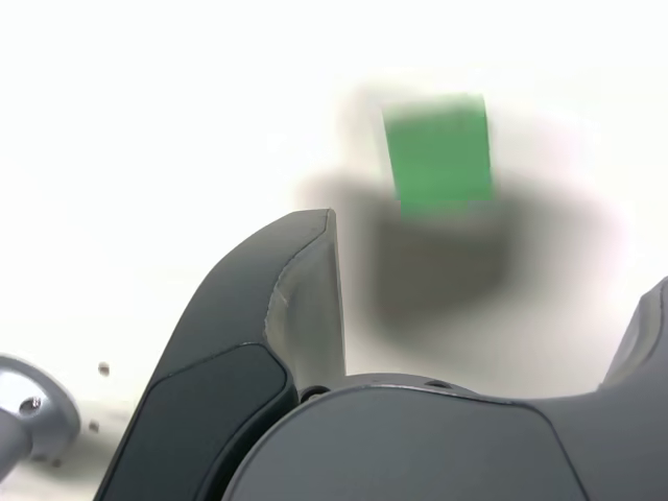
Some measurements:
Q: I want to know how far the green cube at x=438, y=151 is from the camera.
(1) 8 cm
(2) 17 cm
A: 2
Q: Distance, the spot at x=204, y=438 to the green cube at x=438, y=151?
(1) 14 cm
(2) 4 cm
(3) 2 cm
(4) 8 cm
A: 1
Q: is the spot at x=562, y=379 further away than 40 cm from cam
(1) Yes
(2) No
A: 2
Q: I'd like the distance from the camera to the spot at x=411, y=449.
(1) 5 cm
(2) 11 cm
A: 1
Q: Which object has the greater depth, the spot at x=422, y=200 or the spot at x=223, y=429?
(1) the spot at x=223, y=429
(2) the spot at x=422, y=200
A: 2
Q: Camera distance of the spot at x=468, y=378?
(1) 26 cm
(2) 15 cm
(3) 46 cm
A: 1
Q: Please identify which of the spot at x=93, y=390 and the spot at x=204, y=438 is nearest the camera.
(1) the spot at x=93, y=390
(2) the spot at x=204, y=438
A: 2
